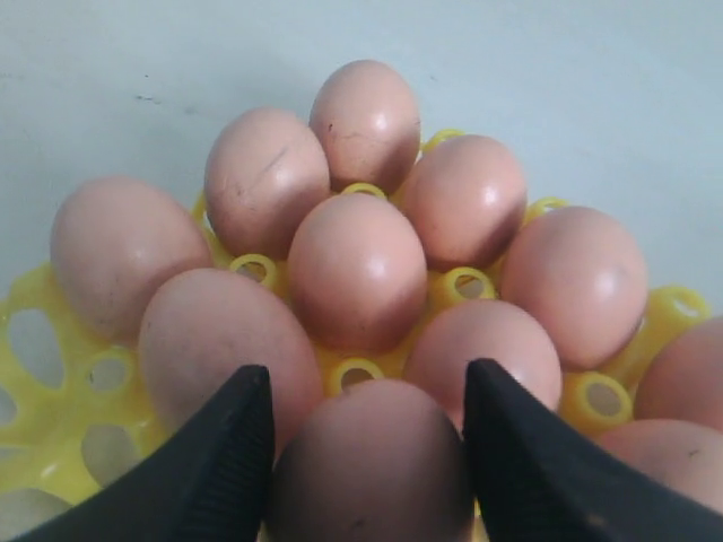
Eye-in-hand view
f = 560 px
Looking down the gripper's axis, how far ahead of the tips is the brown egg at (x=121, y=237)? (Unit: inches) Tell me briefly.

Looks like 1.7 inches.

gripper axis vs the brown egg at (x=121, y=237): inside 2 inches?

no

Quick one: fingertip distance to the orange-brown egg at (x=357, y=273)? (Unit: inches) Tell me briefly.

1.6 inches away.

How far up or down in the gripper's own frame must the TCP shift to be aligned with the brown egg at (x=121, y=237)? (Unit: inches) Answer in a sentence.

It's 0.9 inches up.

